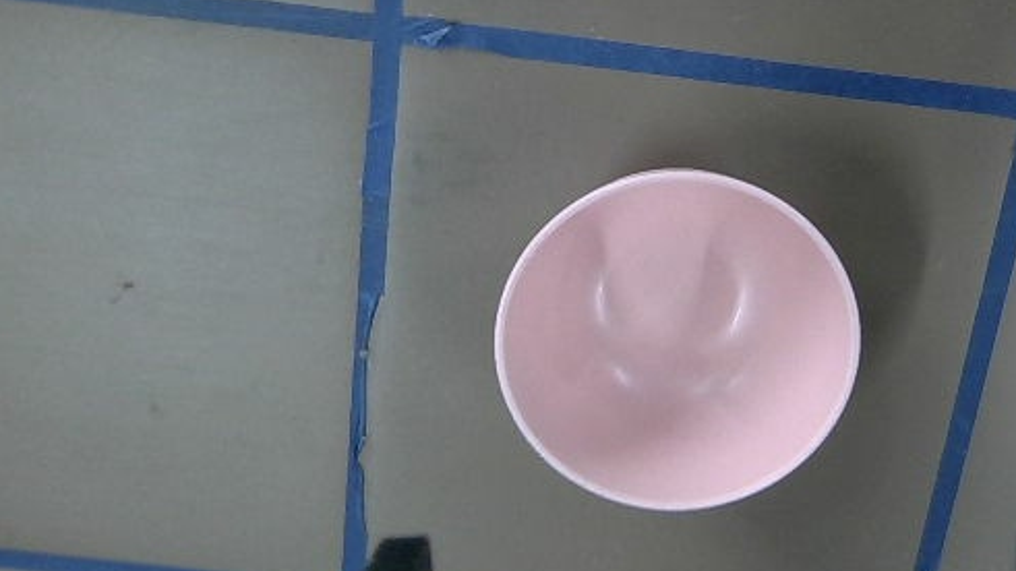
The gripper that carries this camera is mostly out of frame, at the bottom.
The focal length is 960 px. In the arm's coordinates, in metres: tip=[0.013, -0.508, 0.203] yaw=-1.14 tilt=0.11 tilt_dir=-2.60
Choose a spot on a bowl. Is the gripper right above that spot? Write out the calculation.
Bowl: at (677, 317)
Going straight down, the gripper lands at: (676, 248)
Error right in the image ≈ -0.001 m
Error up in the image ≈ -0.028 m
Image right, in the arm's axes = (cos(yaw), sin(yaw)) = (cos(-1.14), sin(-1.14)) = (0.418, -0.909)
Image up, in the arm's axes = (-sin(yaw), cos(yaw)) = (0.909, 0.418)
Move = error right * image right + error up * image up = -0.001 * (0.418, -0.909) + (-0.028) * (0.909, 0.418) = (-0.026, -0.011) m
New position = tip + move = (0.013, -0.508) + (-0.026, -0.011) = (-0.013, -0.519) m
Distance to move = sqrt((-0.026)^2 + (-0.011)^2) = 0.028 m
Lined up (within 0.02 m)? 0.028 >= 0.02, so no
